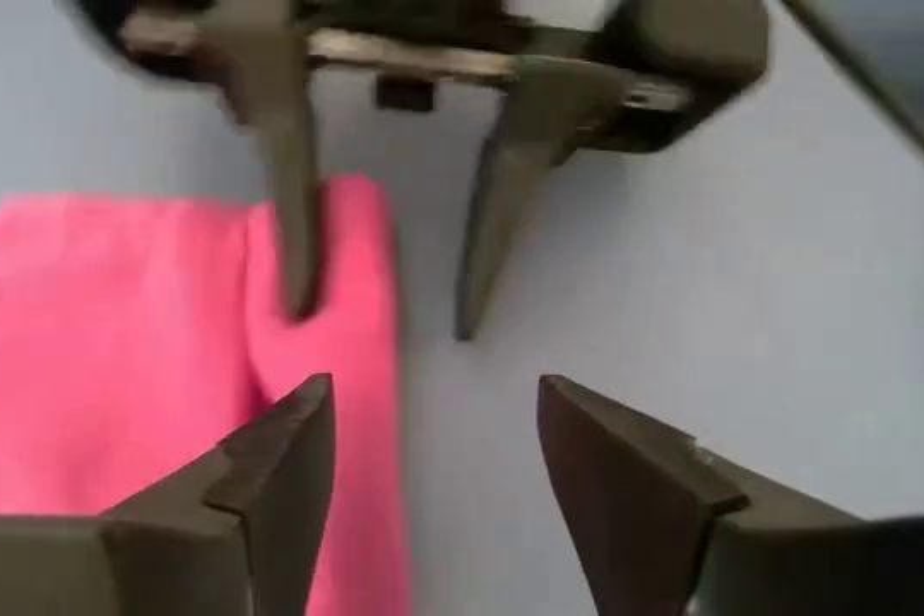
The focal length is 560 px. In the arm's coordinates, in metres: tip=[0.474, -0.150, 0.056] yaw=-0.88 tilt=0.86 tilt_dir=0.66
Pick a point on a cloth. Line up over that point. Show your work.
Cloth: pixel (101, 343)
Going straight down, the gripper lands at: (421, 475)
Offset right in the picture ≈ -0.097 m
Offset up in the picture ≈ 0.038 m
Picture right, in the arm's axes = (cos(yaw), sin(yaw)) = (cos(-0.88), sin(-0.88)) = (0.637, -0.771)
Picture up, in the arm's axes = (-sin(yaw), cos(yaw)) = (0.771, 0.637)
Move = offset right * picture right + offset up * picture up = -0.097 * (0.637, -0.771) + 0.038 * (0.771, 0.637) = (-0.032, 0.099) m
Target = tip + move = (0.474, -0.150) + (-0.032, 0.099) = (0.442, -0.051) m
Length of the move = sqrt((-0.032)^2 + 0.099^2) = 0.104 m
Lined up before moving (within 0.02 m)? 0.104 >= 0.02, so no
